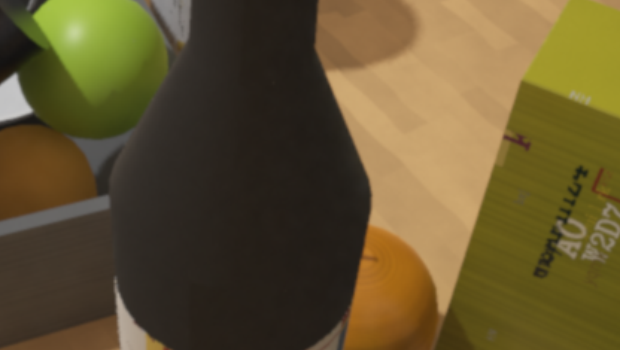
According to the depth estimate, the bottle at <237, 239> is 26.1 cm from the camera.
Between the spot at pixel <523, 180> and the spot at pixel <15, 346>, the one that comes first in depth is the spot at pixel <523, 180>.
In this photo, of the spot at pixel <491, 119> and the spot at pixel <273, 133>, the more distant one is the spot at pixel <491, 119>.
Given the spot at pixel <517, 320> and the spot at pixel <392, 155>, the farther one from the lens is the spot at pixel <392, 155>.
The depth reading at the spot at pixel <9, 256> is 42.5 cm.
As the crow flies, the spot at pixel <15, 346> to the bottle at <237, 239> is 24.5 cm.
